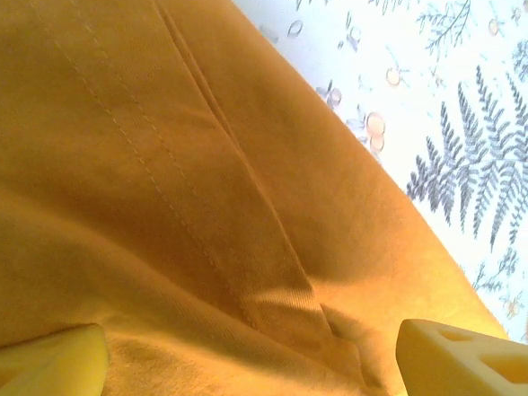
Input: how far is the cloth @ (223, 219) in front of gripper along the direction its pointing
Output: Something like 17 millimetres.
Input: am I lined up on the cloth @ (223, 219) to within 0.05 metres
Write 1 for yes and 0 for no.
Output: 1
